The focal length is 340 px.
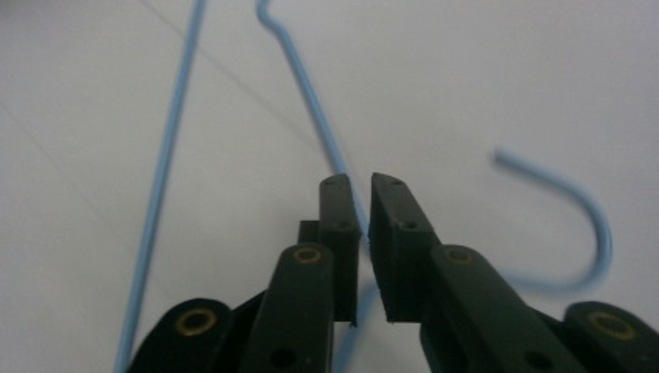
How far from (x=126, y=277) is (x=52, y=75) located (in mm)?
121

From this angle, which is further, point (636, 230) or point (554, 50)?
point (554, 50)

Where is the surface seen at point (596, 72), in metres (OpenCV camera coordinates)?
(0.136, -0.058, 0.170)

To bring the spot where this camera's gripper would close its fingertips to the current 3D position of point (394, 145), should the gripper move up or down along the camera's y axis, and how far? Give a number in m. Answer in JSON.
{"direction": "up", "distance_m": 0.026}

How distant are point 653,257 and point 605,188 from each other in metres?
0.033

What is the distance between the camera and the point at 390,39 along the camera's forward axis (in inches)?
7.10

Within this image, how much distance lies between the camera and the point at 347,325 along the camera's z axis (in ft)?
0.458

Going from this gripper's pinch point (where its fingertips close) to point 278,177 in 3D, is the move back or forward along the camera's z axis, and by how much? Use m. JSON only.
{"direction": "forward", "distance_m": 0.048}

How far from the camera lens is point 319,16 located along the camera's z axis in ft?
0.612

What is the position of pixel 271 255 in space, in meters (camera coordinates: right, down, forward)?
(-0.025, 0.031, 0.149)

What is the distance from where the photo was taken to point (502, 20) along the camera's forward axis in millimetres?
181

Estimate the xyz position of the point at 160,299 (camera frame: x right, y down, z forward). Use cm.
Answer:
(-7.3, 4.9, 14.6)

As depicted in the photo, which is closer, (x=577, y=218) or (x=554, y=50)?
(x=577, y=218)

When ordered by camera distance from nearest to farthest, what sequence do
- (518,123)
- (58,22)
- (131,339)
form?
1. (131,339)
2. (518,123)
3. (58,22)

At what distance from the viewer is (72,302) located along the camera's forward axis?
5.78 inches

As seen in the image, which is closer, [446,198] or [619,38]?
[446,198]

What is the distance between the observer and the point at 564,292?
14.0 centimetres

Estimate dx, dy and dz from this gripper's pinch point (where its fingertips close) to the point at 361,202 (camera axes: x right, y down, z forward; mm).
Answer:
(6, 1, 43)

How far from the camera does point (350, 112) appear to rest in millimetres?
168

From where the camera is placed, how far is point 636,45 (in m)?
0.173

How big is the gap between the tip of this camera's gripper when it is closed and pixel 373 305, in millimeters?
54

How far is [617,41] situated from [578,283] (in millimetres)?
130

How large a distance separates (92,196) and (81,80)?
68 millimetres

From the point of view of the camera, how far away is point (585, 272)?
0.465 feet

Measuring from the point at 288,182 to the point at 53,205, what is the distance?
0.370ft

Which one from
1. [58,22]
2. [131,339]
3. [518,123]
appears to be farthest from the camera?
[58,22]
